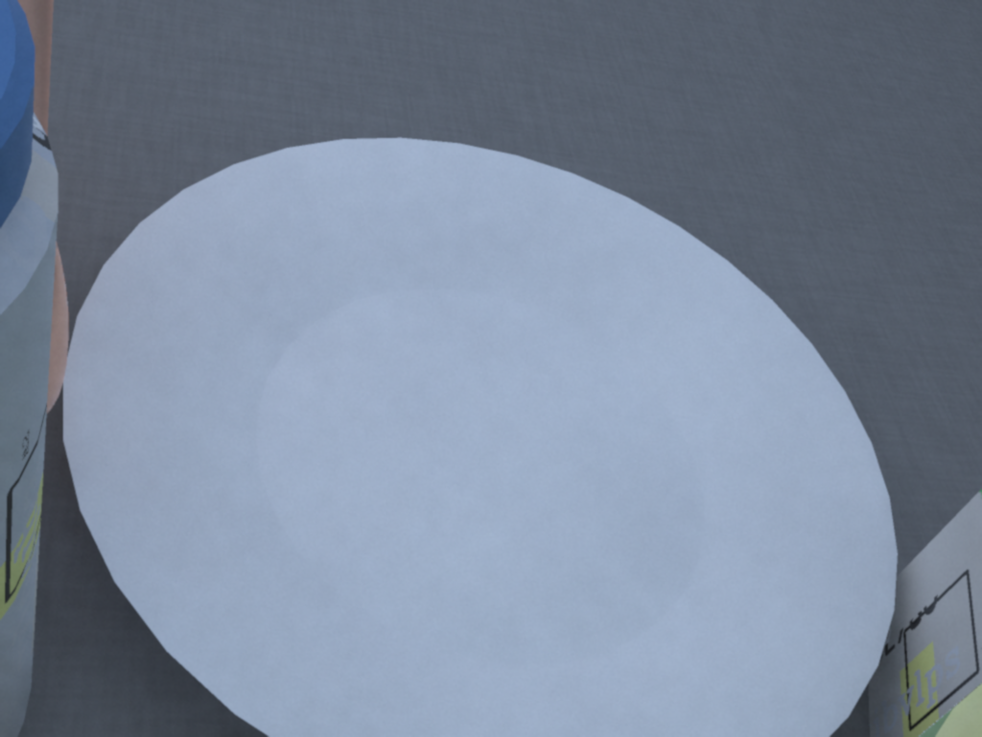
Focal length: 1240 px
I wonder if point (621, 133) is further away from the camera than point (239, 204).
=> yes
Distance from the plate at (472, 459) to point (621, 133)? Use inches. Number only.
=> 6.5
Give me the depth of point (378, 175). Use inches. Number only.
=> 13.4
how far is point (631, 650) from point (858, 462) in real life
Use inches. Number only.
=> 3.3
